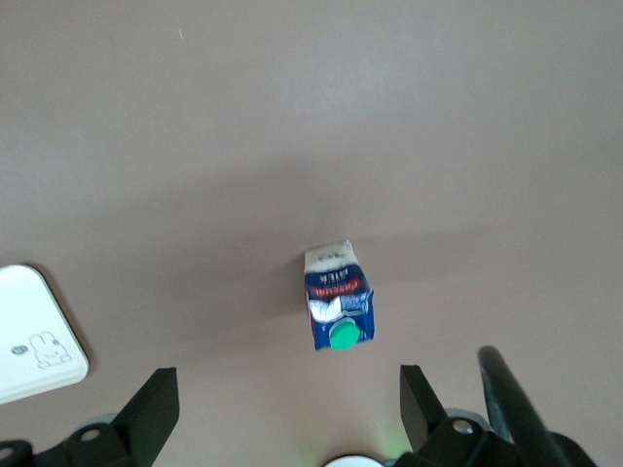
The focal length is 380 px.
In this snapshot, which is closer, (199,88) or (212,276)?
(199,88)

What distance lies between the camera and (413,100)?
0.520 metres

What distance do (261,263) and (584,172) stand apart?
503mm

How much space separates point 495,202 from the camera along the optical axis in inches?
22.21

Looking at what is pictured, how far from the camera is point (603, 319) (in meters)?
0.627

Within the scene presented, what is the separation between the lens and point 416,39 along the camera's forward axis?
497 millimetres

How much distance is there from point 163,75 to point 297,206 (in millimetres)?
256

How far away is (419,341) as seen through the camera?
63.2 cm

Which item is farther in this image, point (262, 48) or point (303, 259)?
point (303, 259)

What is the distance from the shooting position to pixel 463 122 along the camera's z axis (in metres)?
0.529

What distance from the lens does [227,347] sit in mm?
629

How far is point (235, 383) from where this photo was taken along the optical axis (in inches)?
25.59

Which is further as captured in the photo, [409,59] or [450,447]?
[409,59]

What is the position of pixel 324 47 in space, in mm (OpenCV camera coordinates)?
(14, -250, 498)

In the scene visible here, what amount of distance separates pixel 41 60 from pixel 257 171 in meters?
0.318

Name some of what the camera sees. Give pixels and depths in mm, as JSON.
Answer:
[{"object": "milk", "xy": [337, 309], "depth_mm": 427}]

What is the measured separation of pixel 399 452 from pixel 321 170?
1.799ft

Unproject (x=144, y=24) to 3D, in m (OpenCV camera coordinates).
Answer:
(-0.221, -0.274, 0.486)
